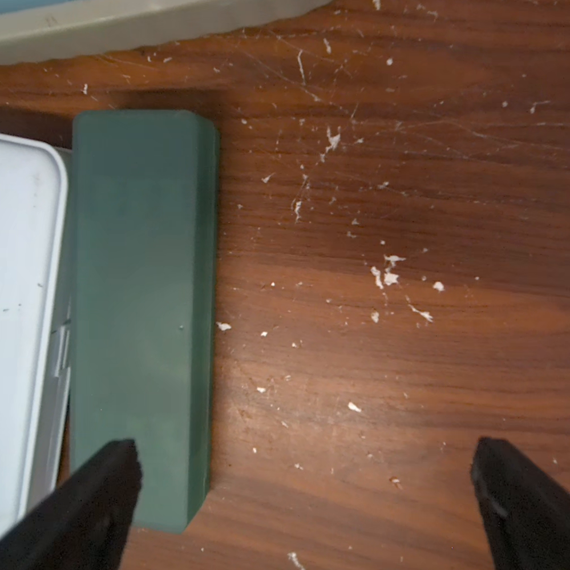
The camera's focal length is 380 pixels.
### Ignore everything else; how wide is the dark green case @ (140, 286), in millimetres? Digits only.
74

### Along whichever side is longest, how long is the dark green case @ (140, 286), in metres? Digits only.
0.195

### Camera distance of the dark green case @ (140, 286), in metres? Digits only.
0.192

